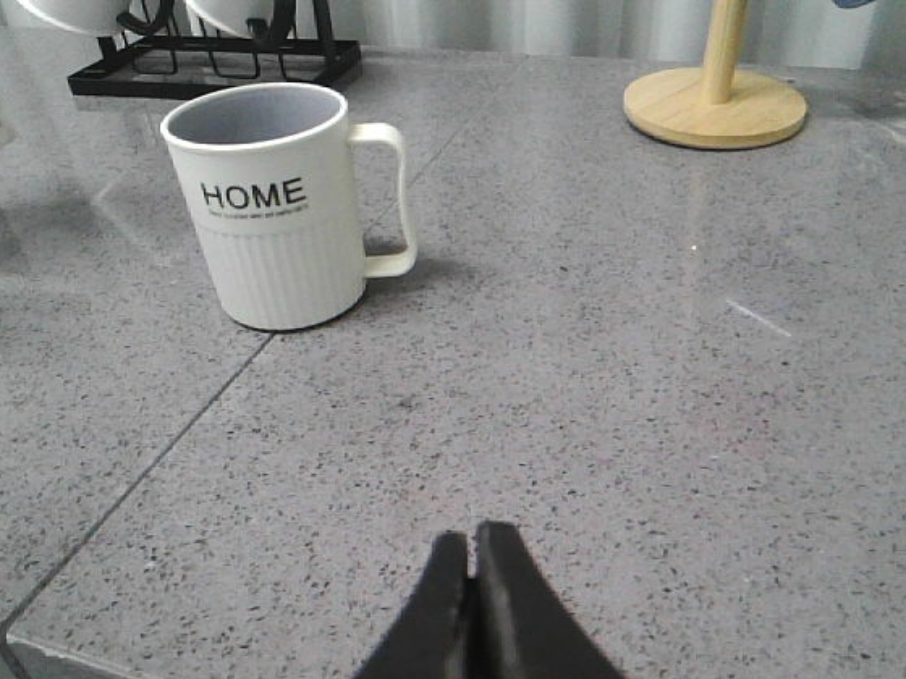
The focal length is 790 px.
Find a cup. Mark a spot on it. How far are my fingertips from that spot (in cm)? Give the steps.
Where the fingertips would meet: at (483, 587), depth: about 11.7 cm
Cup: at (261, 152), depth: about 33.0 cm
Ahead = object depth - fingertip depth = 33.0 - 11.7 = 21.3 cm
Right of the fingertips: about -8.6 cm
Down from the fingertips: about -12.1 cm
Distance = sqrt(ahead^2 + right^2 + down^2) = sqrt(21.3^2 + (-8.6)^2 + (-12.1)^2) = 26.0 cm
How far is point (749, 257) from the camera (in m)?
0.428
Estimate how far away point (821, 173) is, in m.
0.502
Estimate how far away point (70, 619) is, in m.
0.267
